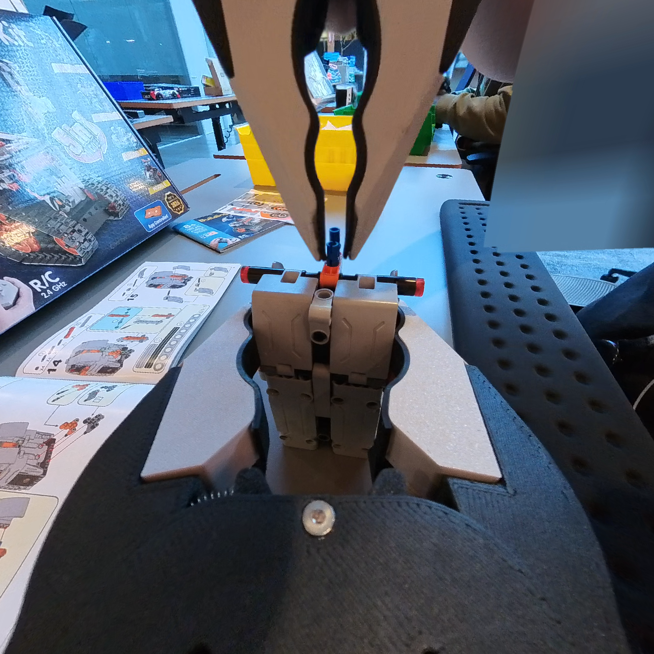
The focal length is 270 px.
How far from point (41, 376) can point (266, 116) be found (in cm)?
26.3

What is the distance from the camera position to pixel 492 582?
43mm

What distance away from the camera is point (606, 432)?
158mm

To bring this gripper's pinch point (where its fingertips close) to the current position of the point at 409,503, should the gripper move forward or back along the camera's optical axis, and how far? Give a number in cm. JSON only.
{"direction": "back", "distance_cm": 10.1}

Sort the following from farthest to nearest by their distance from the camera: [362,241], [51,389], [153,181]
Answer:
1. [153,181]
2. [51,389]
3. [362,241]

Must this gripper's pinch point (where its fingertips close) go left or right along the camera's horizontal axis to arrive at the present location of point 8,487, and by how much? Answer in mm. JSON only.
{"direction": "left", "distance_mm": 176}

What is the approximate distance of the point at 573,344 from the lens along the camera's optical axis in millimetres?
207

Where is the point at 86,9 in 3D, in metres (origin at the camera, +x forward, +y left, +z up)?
(3.480, 3.056, 4.024)

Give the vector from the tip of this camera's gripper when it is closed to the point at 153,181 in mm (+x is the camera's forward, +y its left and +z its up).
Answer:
(223, 237, 185)

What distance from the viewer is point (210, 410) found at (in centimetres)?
7.6

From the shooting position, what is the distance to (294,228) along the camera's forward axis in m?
0.425

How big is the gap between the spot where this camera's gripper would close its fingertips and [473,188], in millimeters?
562

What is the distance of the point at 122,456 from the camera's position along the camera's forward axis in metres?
0.064

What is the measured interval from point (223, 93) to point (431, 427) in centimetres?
346.0

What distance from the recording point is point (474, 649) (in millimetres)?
37

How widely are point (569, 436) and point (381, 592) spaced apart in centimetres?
17.4

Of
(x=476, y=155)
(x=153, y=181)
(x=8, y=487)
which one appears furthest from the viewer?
(x=476, y=155)

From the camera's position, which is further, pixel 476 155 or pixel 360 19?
pixel 476 155

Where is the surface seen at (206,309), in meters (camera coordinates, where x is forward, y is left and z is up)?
(0.272, 0.119, 0.017)

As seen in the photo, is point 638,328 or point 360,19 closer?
point 360,19

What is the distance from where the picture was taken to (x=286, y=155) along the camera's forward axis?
0.093 m

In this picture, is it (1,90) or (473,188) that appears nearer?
(1,90)

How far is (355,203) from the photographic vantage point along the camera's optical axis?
10.0 cm

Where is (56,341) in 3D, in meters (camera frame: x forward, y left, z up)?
(0.237, 0.233, -0.013)

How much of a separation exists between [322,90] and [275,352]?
1.503 meters

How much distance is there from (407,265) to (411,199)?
24.9 cm

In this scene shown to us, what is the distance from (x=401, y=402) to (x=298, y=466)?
4.53 inches
